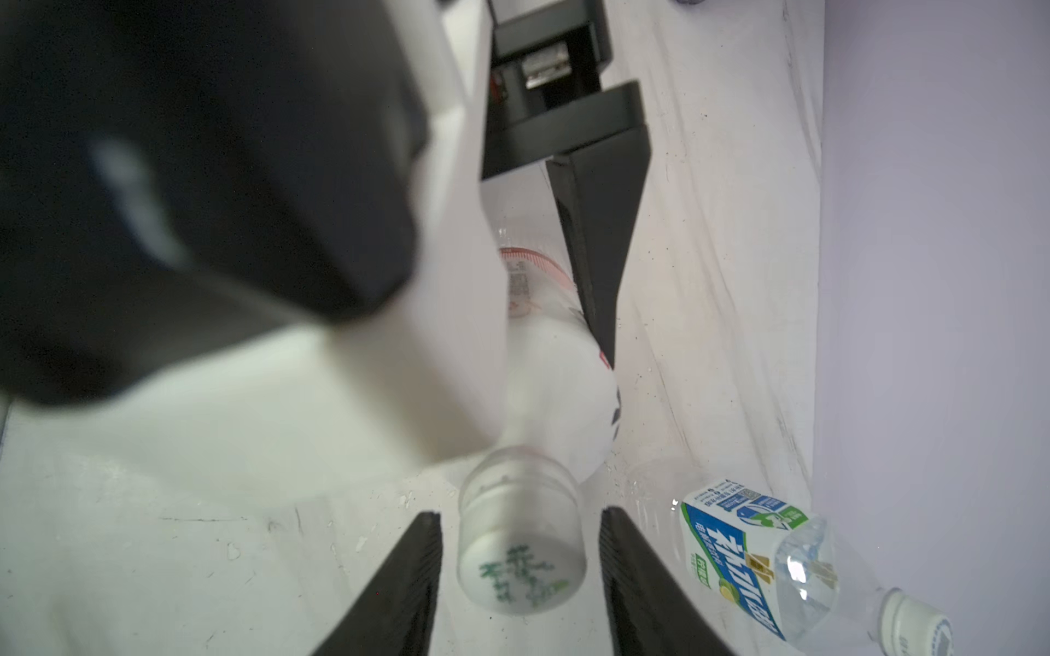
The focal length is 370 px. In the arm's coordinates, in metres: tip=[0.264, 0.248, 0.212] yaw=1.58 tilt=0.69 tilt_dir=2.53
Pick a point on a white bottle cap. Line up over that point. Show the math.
White bottle cap: pixel (520, 561)
Spot straight below the gripper: (521, 530)
Gap right in the image ~ -0.006 m
Gap up in the image ~ 0.000 m
Image right, in the arm's axes = (cos(yaw), sin(yaw)) = (cos(1.58), sin(1.58)) = (-0.009, 1.000)
Image up, in the arm's axes = (-sin(yaw), cos(yaw)) = (-1.000, -0.009)
Move = gap right * image right + gap up * image up = -0.006 * (-0.009, 1.000) + 0.000 * (-1.000, -0.009) = (0.000, -0.006) m
Goal = tip + move = (0.264, 0.248) + (0.000, -0.006) = (0.264, 0.242) m
Length of the move = sqrt(0.000**2 + (-0.006)**2) = 0.006 m
Lined up to begin with (within 0.02 m)? 0.006 < 0.02, so yes
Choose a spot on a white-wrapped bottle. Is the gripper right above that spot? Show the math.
White-wrapped bottle: pixel (556, 364)
Spot straight below the gripper: (521, 530)
Gap right in the image ~ 0.015 m
Gap up in the image ~ 0.040 m
Image right, in the arm's axes = (cos(yaw), sin(yaw)) = (cos(1.58), sin(1.58)) = (-0.009, 1.000)
Image up, in the arm's axes = (-sin(yaw), cos(yaw)) = (-1.000, -0.009)
Move = gap right * image right + gap up * image up = 0.015 * (-0.009, 1.000) + 0.040 * (-1.000, -0.009) = (-0.040, 0.015) m
Goal = tip + move = (0.264, 0.248) + (-0.040, 0.015) = (0.224, 0.263) m
Length of the move = sqrt((-0.040)**2 + 0.015**2) = 0.043 m
Lined up (within 0.02 m)? 0.043 >= 0.02, so no
